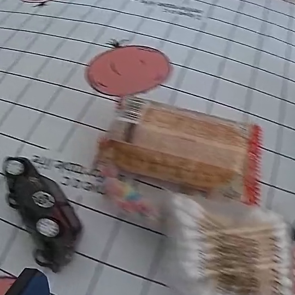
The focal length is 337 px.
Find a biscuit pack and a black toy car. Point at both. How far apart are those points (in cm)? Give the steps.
Biscuit pack: pixel (179, 154), depth ≈ 19.1 cm
Black toy car: pixel (42, 212), depth ≈ 16.8 cm
Offset across the image ≈ 7.9 cm
Depth offset = 19.1 − 16.8 = 2.3 cm
Total distance = √(offset across the image² + depth offset²) = √(7.9² + 2.3²) = 8.2 cm
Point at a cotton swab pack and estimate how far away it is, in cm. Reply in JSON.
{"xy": [234, 266], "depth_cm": 16.3}
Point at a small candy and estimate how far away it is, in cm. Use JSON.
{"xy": [127, 195], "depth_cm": 18.8}
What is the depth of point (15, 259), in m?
0.18
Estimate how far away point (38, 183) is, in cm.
17.8
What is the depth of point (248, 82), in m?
0.28
